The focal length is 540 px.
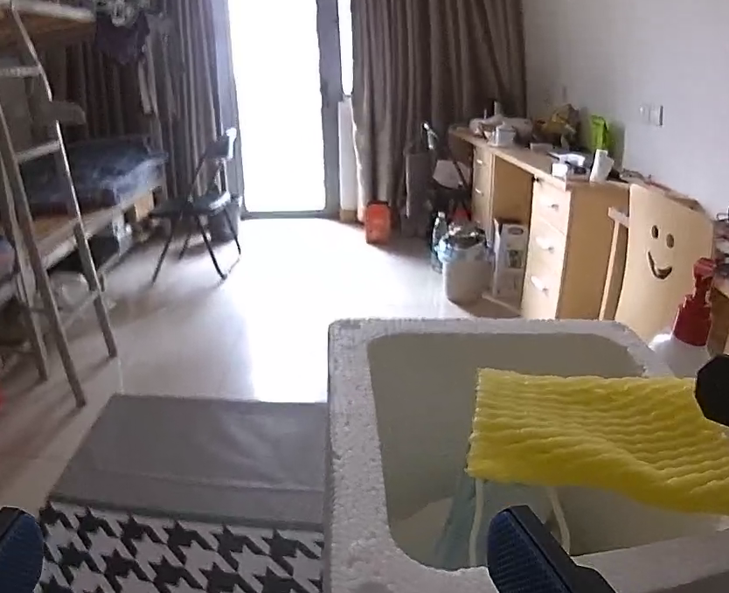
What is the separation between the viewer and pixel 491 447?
0.182 metres

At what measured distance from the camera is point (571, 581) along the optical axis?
8.5 cm

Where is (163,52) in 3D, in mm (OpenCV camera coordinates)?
(-1247, -1648, 3129)

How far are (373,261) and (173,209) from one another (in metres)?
1.179

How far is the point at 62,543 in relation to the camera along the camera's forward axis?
30.7 centimetres

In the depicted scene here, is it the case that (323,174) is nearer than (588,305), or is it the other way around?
(588,305)

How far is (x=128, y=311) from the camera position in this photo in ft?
7.918

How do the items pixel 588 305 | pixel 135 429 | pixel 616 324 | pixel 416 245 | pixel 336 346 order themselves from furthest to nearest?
pixel 416 245, pixel 588 305, pixel 135 429, pixel 616 324, pixel 336 346

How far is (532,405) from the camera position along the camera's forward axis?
0.202 meters

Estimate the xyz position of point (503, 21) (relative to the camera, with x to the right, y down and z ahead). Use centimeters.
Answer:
(103.0, -190.5, 332.8)

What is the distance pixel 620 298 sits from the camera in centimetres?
136.7

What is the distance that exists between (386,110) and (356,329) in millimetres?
3475

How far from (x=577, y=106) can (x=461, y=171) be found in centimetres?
80.9

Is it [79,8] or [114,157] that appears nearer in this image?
[79,8]

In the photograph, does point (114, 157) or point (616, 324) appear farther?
point (114, 157)

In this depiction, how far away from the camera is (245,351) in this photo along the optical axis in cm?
212.1

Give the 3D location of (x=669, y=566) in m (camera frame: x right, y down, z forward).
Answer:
(0.100, 0.078, 0.133)

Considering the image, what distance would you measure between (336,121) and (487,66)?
1147 mm

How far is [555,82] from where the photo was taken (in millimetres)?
2981

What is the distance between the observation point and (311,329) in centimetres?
231.3

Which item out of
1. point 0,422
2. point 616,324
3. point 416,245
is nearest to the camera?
point 616,324

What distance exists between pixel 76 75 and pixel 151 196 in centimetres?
114.8

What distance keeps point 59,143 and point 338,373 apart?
1921mm
